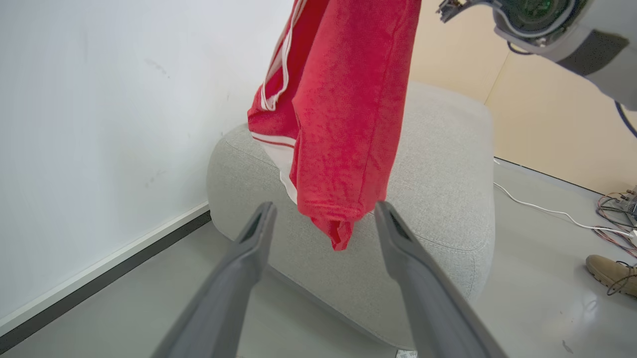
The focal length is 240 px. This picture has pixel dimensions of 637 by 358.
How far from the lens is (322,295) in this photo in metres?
0.46

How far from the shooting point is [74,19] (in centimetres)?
32.7

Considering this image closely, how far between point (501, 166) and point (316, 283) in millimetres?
1510

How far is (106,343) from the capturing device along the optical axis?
0.44 metres

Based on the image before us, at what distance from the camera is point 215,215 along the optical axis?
546 millimetres

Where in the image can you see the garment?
(344, 109)

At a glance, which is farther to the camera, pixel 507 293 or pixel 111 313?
pixel 507 293

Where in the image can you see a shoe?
(609, 266)

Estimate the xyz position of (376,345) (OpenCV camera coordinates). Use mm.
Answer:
(126, 334, 515)

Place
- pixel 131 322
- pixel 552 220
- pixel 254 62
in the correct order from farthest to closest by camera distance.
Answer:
pixel 552 220, pixel 254 62, pixel 131 322

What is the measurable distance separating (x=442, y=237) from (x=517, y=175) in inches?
54.81

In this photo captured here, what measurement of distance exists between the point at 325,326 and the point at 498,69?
1569 millimetres

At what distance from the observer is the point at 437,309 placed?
0.199ft

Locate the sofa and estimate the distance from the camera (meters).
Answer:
(438,189), 0.399 meters

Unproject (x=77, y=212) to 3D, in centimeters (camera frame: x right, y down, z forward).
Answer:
(-44.6, 4.0, 43.2)

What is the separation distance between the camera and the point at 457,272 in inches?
13.07

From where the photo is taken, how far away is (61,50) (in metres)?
0.33

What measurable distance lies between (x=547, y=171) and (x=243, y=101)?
5.575ft

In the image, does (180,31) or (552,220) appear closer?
(180,31)

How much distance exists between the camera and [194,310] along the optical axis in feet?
0.20
